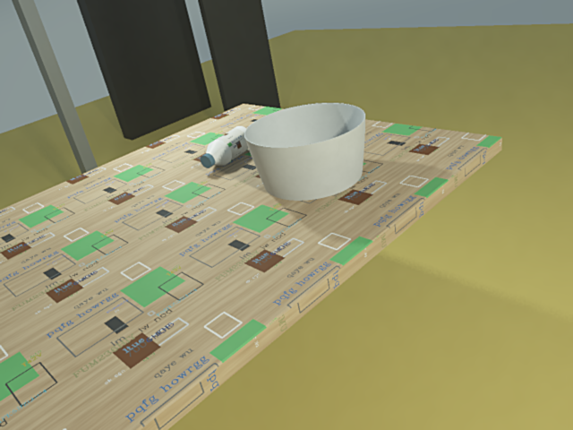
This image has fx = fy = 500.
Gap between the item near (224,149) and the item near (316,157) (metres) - 0.107 m
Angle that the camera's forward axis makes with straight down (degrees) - 62°
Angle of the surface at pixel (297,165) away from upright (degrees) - 8°
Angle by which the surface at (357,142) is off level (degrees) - 82°
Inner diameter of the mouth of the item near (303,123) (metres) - 0.221 m
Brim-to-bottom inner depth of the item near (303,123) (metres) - 0.107 m
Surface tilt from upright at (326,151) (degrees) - 7°
